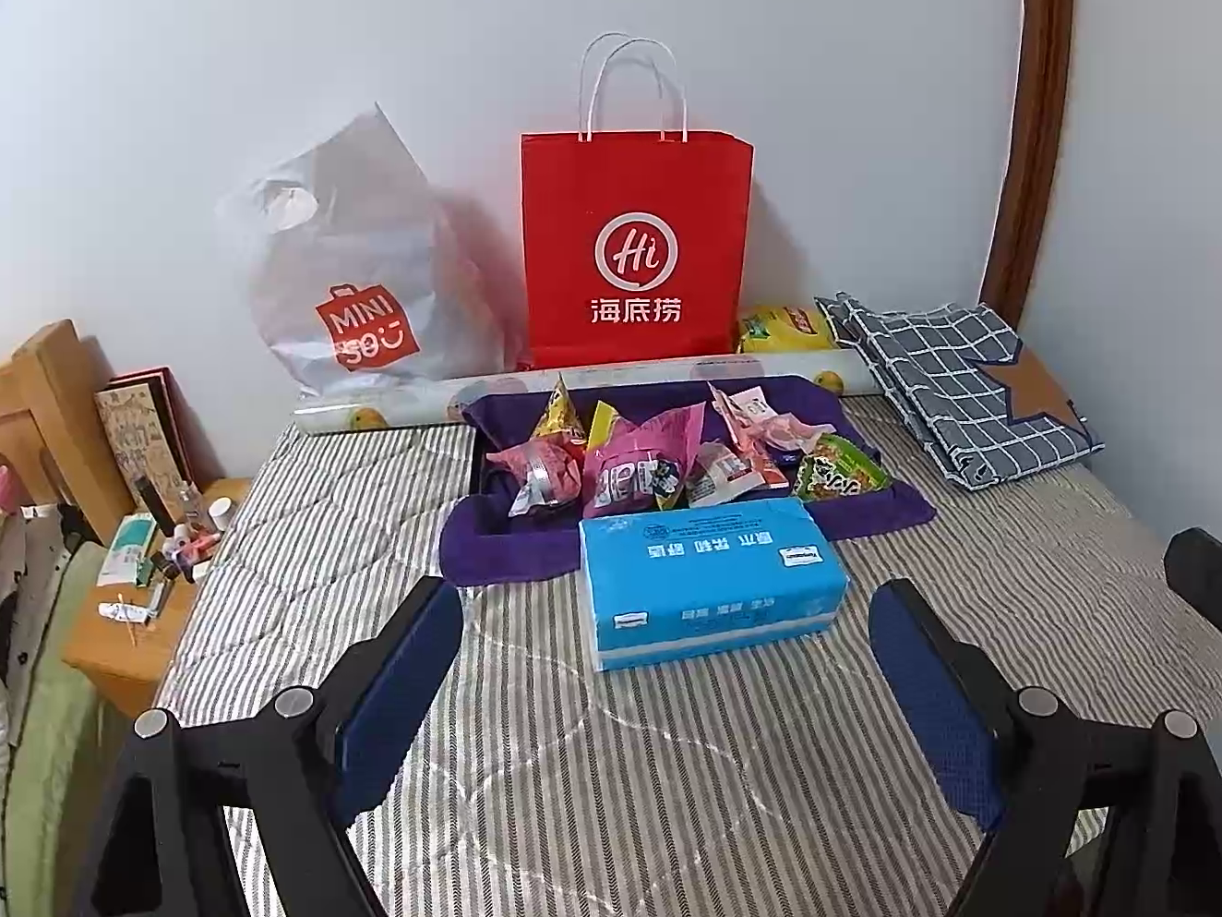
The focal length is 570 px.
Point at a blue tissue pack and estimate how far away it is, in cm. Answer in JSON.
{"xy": [713, 578], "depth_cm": 31.9}
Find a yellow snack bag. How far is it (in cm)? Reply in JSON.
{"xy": [775, 328], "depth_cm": 67.2}
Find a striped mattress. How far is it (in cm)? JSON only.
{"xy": [734, 815], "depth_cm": 24.5}
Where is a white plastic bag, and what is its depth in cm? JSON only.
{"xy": [365, 290], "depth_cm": 47.4}
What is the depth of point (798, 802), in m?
0.250
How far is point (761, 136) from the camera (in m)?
0.603
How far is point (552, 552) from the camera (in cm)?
37.6
